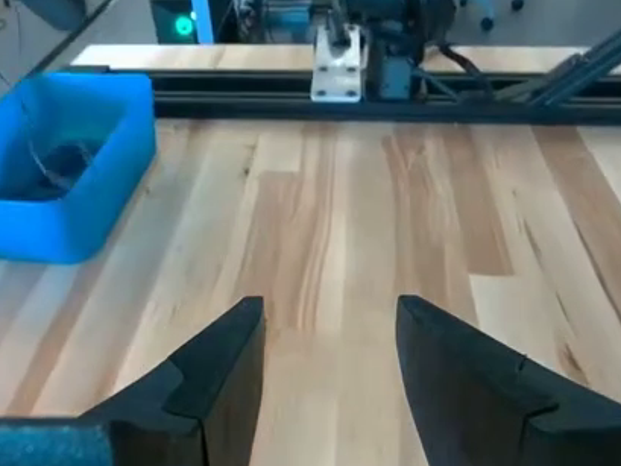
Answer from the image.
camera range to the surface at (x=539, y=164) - 444 millimeters
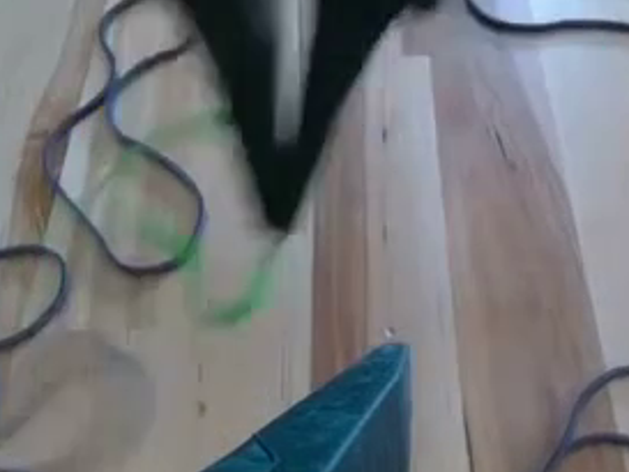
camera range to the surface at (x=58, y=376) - 240 millimeters
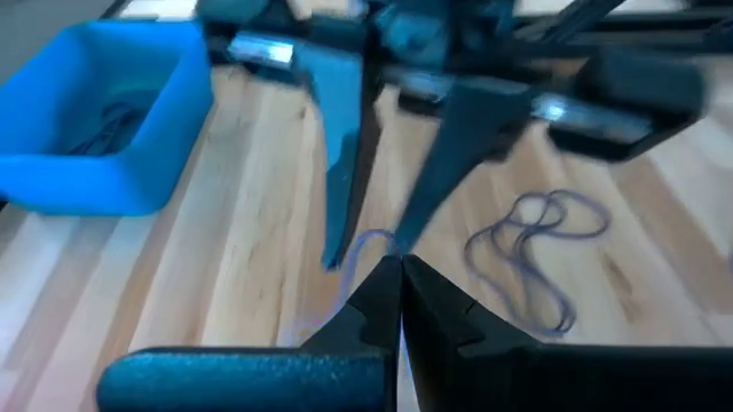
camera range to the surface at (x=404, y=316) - 90 millimeters
